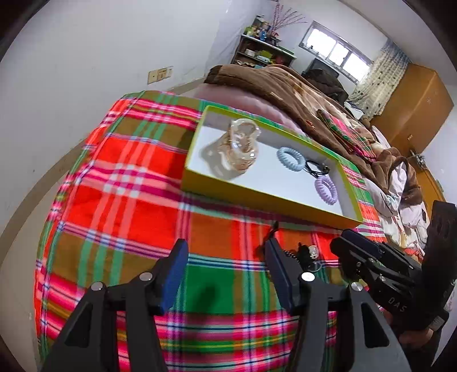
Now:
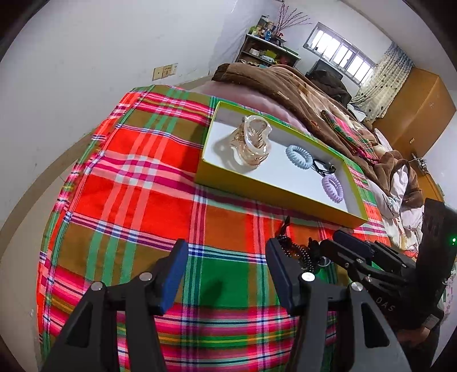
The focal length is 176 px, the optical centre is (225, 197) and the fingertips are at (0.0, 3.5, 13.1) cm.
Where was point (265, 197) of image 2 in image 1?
[253, 203]
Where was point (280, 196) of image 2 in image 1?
[268, 201]
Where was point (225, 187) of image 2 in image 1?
[211, 193]
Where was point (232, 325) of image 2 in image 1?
[221, 331]
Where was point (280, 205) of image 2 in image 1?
[269, 210]
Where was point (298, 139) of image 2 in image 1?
[290, 140]
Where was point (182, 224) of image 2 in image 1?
[168, 232]
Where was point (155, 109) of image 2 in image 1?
[144, 116]
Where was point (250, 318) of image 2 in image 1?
[237, 324]
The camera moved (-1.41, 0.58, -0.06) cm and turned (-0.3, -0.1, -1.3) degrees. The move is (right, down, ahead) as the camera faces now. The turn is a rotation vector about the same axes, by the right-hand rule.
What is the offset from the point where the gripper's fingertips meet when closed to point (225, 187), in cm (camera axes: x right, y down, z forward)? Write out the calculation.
Match in image 1: (211, 193)
Lens distortion: small
With the camera's turn undone = (211, 193) rotated by (0.3, 0.1, 1.3) degrees = (211, 192)
Disparity in x = 211 - 225 = -14 px
Pixels from centre = 211 - 225 = -14 px
Depth = (focal length · move right - pixels from centre · move ahead) / disparity = (176 · (-1.41) - (-14) · (-0.06)) / (-14) = (-248.16 - 0.84) / (-14) = -249 / (-14) = 17.8 cm
Right of the camera = (x - centre x) · depth / focal length = (225 - 225) · 17.8 / 176 = 0.0 cm
Down from the camera = (y - centre y) · depth / focal length = (187 - 197) · 17.8 / 176 = -1.0 cm
From the fingertips = (right, down, depth) - fingertips = (0.0, -1.0, 17.8) - (0.0, 3.5, 13.1) = (0.0, -4.5, 4.7) cm
Is that point where the fingertips would close? no
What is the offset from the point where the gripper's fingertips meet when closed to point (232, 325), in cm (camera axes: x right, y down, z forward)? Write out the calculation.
Match in image 1: (221, 331)
Lens distortion: too large to triangulate
Estimated depth ≈ 11.8 cm
Right of the camera ≈ 0.5 cm
Down from the camera ≈ 10.6 cm
From the fingertips = (right, down, depth) - fingertips = (0.5, 10.6, 11.8) - (0.0, 3.5, 13.1) = (0.5, 7.1, -1.3) cm
Is that point where the fingertips would close? no
